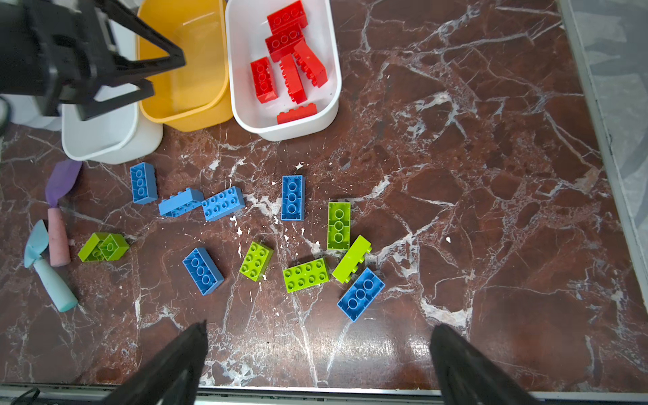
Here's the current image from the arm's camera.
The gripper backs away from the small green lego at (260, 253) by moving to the right.
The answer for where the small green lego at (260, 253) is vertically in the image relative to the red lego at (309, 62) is down.
